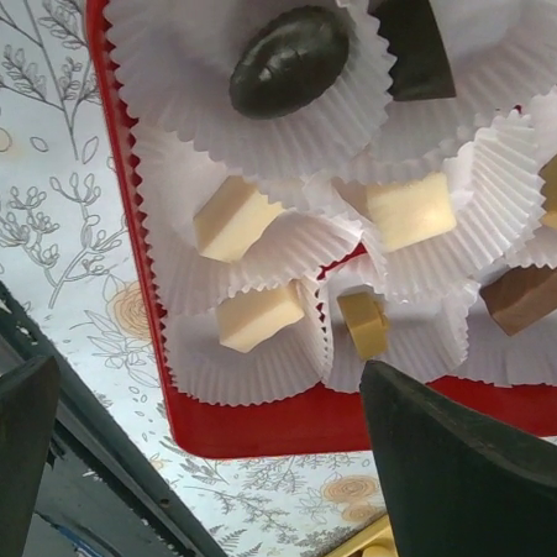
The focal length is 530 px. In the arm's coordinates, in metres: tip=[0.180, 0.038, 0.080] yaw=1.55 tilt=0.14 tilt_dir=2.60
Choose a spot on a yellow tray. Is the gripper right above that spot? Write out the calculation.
Yellow tray: at (376, 534)
Going straight down, the gripper lands at: (203, 257)
Offset right in the picture ~ 0.123 m
Offset up in the picture ~ -0.278 m
Picture right, in the arm's axes = (cos(yaw), sin(yaw)) = (cos(1.55), sin(1.55)) = (0.021, 1.000)
Picture up, in the arm's axes = (-sin(yaw), cos(yaw)) = (-1.000, 0.021)
Move = offset right * picture right + offset up * picture up = 0.123 * (0.021, 1.000) + (-0.278) * (-1.000, 0.021) = (0.281, 0.117) m
Goal = tip + move = (0.180, 0.038) + (0.281, 0.117) = (0.461, 0.155) m
Length of the move = sqrt(0.281**2 + 0.117**2) = 0.304 m
Lined up (within 0.02 m)? 0.304 >= 0.02, so no
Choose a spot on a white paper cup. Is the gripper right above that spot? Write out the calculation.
White paper cup: at (179, 40)
Going straight down, the gripper lands at: (203, 257)
Offset right in the picture ~ -0.004 m
Offset up in the picture ~ 0.068 m
Picture right, in the arm's axes = (cos(yaw), sin(yaw)) = (cos(1.55), sin(1.55)) = (0.021, 1.000)
Picture up, in the arm's axes = (-sin(yaw), cos(yaw)) = (-1.000, 0.021)
Move = offset right * picture right + offset up * picture up = -0.004 * (0.021, 1.000) + 0.068 * (-1.000, 0.021) = (-0.068, -0.003) m
Goal = tip + move = (0.180, 0.038) + (-0.068, -0.003) = (0.112, 0.035) m
Length of the move = sqrt((-0.068)**2 + (-0.003)**2) = 0.068 m
Lined up (within 0.02 m)? 0.068 >= 0.02, so no
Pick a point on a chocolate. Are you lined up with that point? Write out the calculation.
Chocolate: at (295, 54)
Going straight down, the gripper lands at: (203, 257)
Offset right in the picture ~ 0.028 m
Offset up in the picture ~ 0.066 m
Picture right, in the arm's axes = (cos(yaw), sin(yaw)) = (cos(1.55), sin(1.55)) = (0.021, 1.000)
Picture up, in the arm's axes = (-sin(yaw), cos(yaw)) = (-1.000, 0.021)
Move = offset right * picture right + offset up * picture up = 0.028 * (0.021, 1.000) + 0.066 * (-1.000, 0.021) = (-0.065, 0.029) m
Goal = tip + move = (0.180, 0.038) + (-0.065, 0.029) = (0.115, 0.067) m
Length of the move = sqrt((-0.065)**2 + 0.029**2) = 0.071 m
Lined up (within 0.02 m)? 0.071 >= 0.02, so no
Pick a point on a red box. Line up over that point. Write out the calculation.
Red box: at (314, 422)
Going straight down, the gripper lands at: (203, 257)
Offset right in the picture ~ 0.045 m
Offset up in the picture ~ -0.078 m
Picture right, in the arm's axes = (cos(yaw), sin(yaw)) = (cos(1.55), sin(1.55)) = (0.021, 1.000)
Picture up, in the arm's axes = (-sin(yaw), cos(yaw)) = (-1.000, 0.021)
Move = offset right * picture right + offset up * picture up = 0.045 * (0.021, 1.000) + (-0.078) * (-1.000, 0.021) = (0.079, 0.043) m
Goal = tip + move = (0.180, 0.038) + (0.079, 0.043) = (0.259, 0.081) m
Length of the move = sqrt(0.079**2 + 0.043**2) = 0.090 m
Lined up before the move (within 0.02 m)? 0.090 >= 0.02, so no
